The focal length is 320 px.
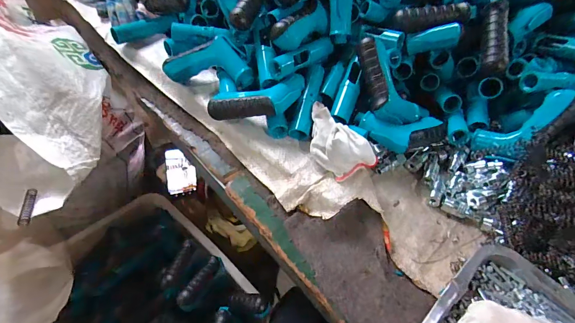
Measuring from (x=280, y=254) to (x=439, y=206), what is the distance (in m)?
0.237

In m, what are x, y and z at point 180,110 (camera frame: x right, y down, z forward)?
(-0.180, -0.085, 0.535)

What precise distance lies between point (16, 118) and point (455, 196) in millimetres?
613

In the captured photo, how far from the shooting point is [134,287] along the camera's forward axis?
55.7 cm

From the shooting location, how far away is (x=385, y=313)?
36.3 cm

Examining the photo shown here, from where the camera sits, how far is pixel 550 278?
364 millimetres

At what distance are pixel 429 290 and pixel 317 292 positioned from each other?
0.445 feet

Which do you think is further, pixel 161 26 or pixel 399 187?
pixel 161 26

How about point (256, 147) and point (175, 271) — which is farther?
point (175, 271)

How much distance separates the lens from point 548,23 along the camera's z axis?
19.17 inches

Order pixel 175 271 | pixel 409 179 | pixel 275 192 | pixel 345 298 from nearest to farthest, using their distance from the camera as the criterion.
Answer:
pixel 345 298 → pixel 275 192 → pixel 409 179 → pixel 175 271

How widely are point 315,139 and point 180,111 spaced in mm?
247

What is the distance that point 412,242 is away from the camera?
1.392 feet

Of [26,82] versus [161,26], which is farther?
[161,26]

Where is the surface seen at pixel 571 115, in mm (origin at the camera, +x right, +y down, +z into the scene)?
(372, -60, 418)

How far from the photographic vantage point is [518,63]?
46.3 centimetres

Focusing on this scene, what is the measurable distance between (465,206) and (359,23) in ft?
1.070

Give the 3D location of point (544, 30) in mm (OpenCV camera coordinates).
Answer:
(394, -201, 489)

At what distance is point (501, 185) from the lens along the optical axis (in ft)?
1.489

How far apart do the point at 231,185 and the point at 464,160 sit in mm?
354

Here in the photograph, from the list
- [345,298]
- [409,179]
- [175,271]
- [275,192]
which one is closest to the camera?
[345,298]

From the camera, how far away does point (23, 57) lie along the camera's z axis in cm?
46.0

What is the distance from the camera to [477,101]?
498mm
